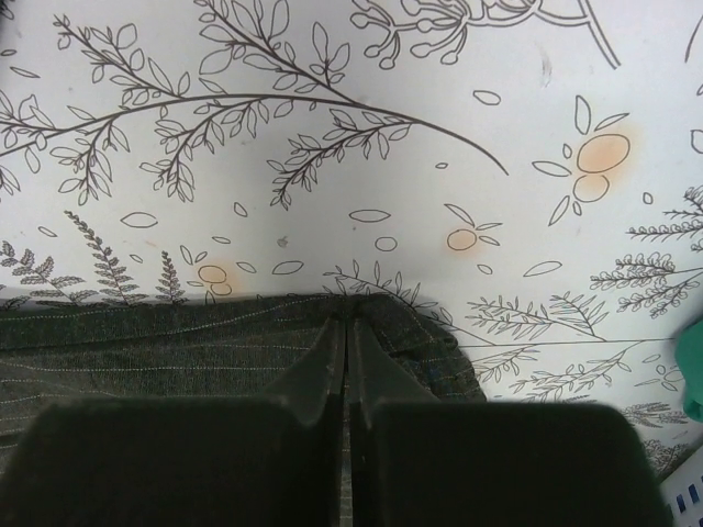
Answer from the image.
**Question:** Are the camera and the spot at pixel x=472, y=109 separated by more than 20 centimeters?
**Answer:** no

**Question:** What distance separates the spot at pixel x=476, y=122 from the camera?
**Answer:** 10.5 centimeters, roughly.

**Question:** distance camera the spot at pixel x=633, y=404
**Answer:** It's about 18.2 centimeters away.

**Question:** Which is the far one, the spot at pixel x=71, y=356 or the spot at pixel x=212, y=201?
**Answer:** The farther one is the spot at pixel x=71, y=356.

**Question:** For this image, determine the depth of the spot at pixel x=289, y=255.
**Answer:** Depth: 13.2 centimeters.

